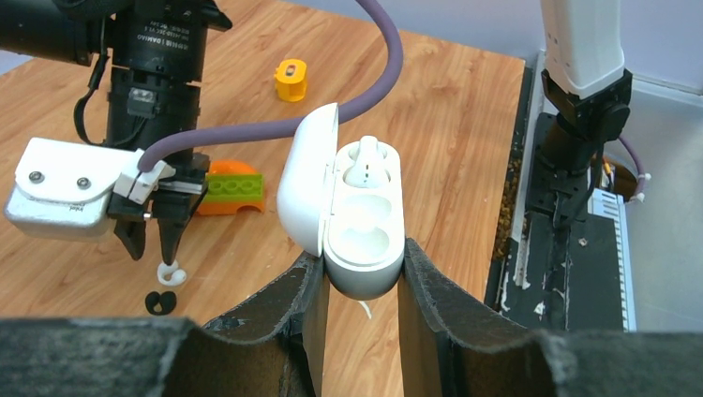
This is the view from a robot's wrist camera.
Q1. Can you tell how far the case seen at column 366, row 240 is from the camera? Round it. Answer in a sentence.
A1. The case seen at column 366, row 240 is at a depth of 0.12 metres.

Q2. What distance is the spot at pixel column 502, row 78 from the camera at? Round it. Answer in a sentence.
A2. The spot at pixel column 502, row 78 is at a depth of 0.66 metres.

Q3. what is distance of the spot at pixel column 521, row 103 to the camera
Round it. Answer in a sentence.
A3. The estimated depth of the spot at pixel column 521, row 103 from the camera is 0.62 metres.

